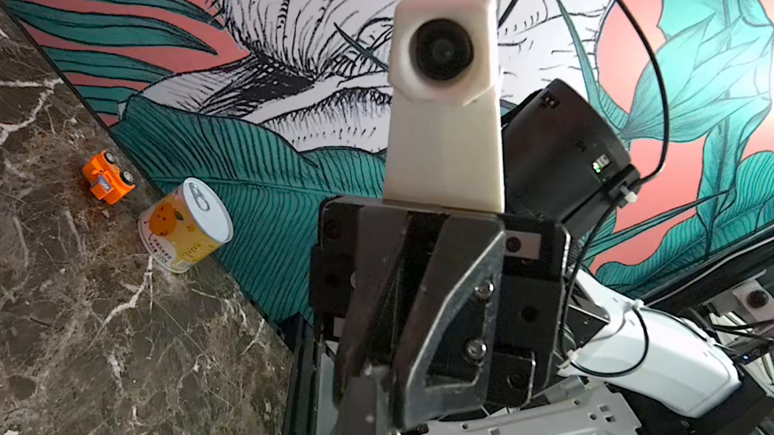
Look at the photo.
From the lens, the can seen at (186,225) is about 19.2 in away.
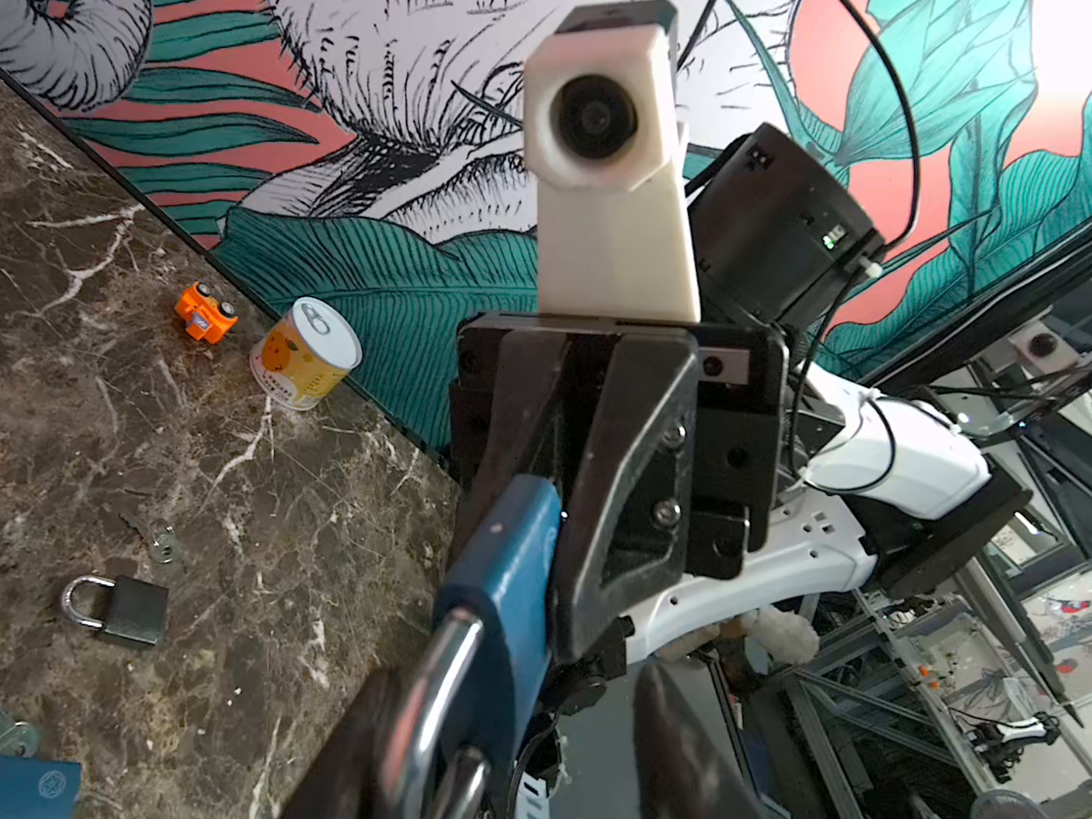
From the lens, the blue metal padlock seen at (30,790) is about 9.7 in away.
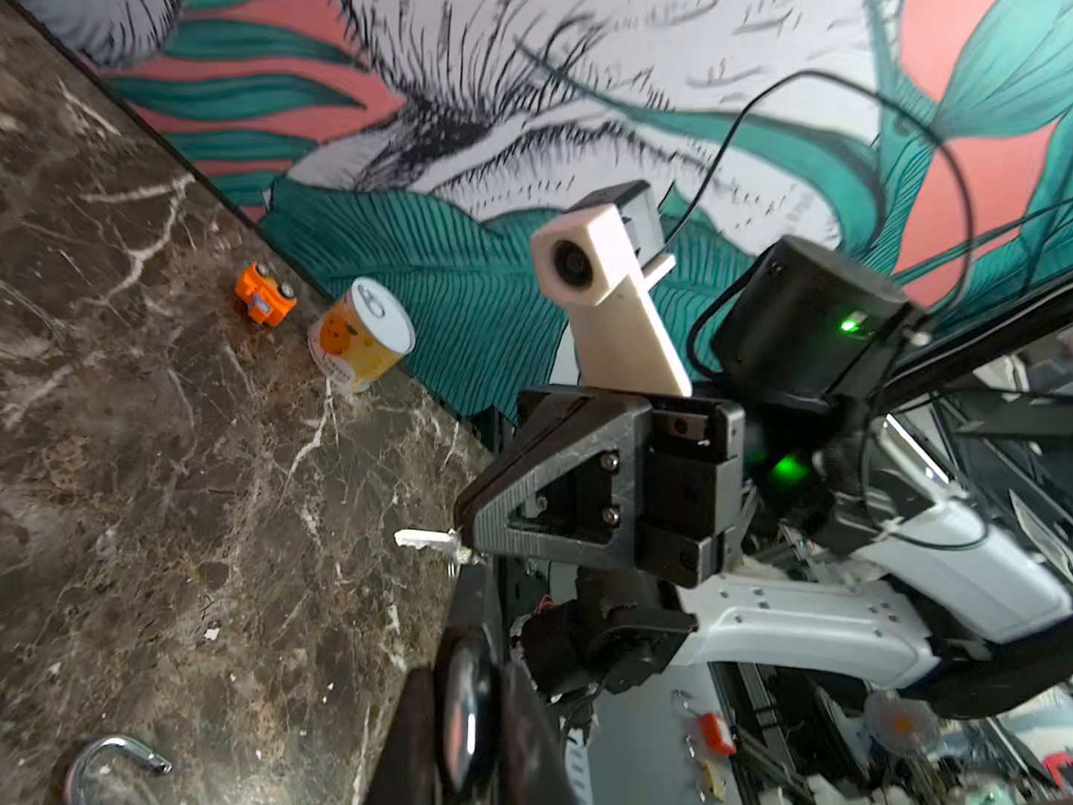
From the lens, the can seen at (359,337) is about 16.7 in away.
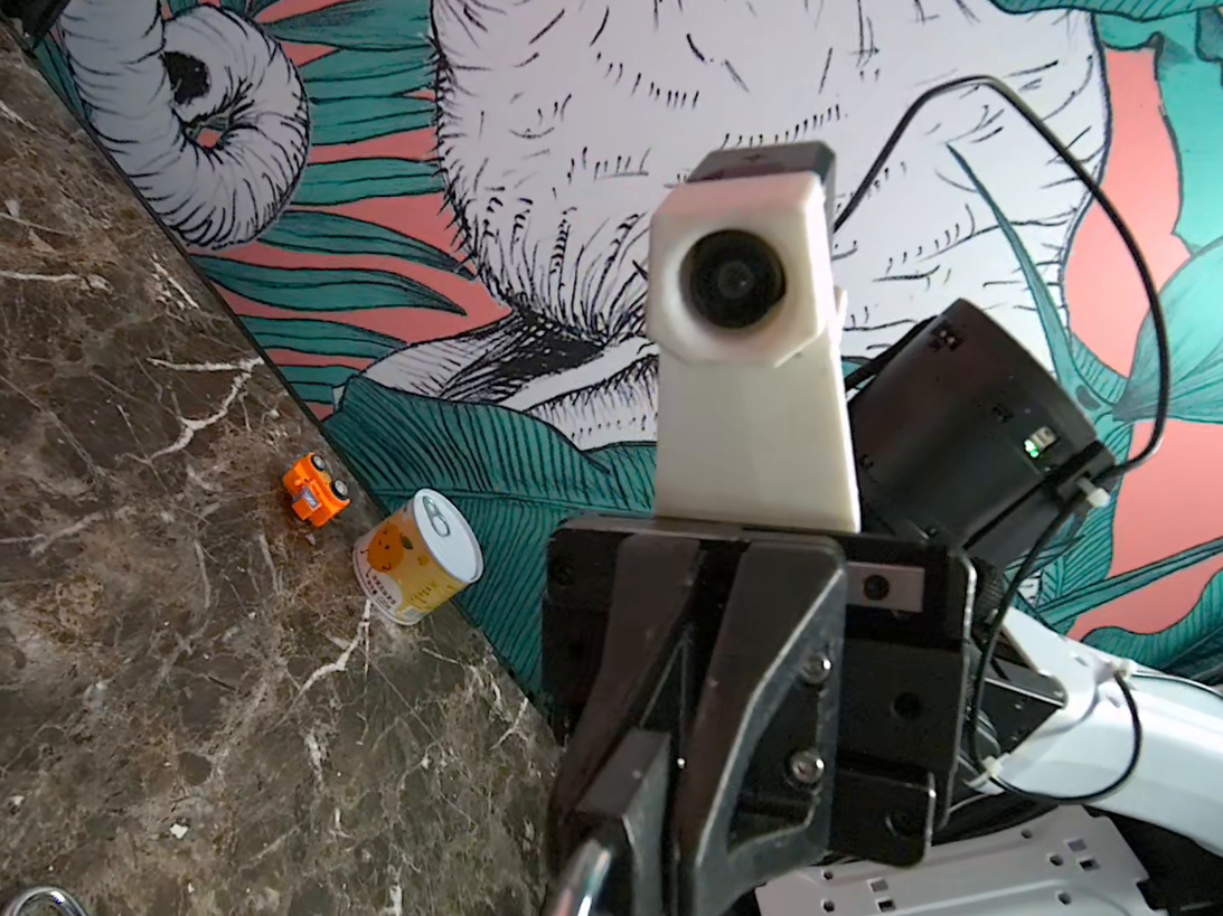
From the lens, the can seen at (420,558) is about 21.0 in away.
